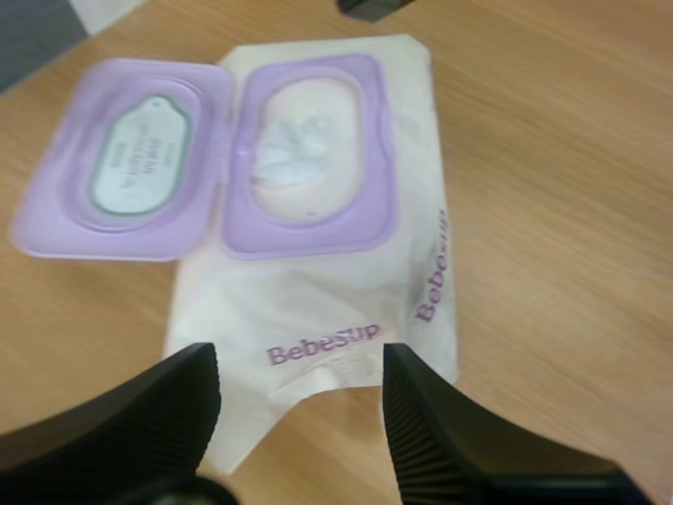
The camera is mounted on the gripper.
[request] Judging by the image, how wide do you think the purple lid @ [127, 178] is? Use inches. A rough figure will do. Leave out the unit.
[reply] 3
